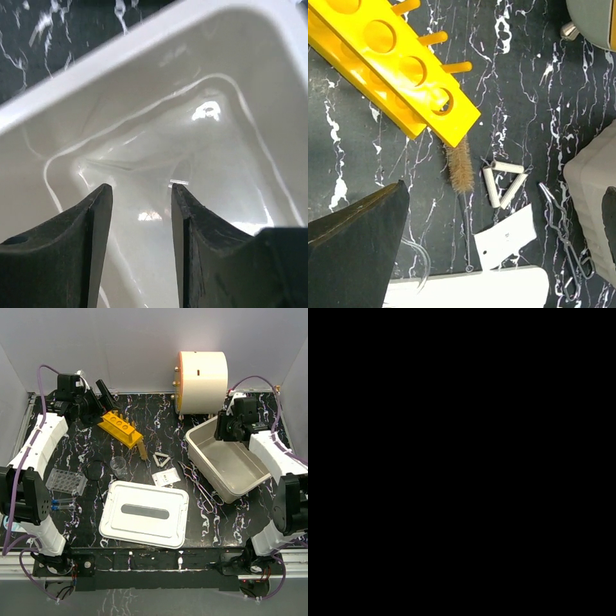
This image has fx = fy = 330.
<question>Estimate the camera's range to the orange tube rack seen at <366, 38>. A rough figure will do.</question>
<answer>~0.23 metres</answer>
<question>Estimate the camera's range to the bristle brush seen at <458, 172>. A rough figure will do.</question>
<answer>~0.37 metres</answer>
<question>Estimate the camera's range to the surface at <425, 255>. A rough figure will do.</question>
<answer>~0.38 metres</answer>
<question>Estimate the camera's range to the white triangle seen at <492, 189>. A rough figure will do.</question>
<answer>~0.41 metres</answer>
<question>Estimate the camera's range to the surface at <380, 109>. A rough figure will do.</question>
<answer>~0.33 metres</answer>
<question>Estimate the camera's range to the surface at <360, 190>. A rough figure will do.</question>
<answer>~0.33 metres</answer>
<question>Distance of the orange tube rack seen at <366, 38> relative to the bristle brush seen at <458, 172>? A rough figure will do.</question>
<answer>~0.18 metres</answer>
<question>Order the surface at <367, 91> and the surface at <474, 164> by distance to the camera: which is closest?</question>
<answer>the surface at <367, 91></answer>
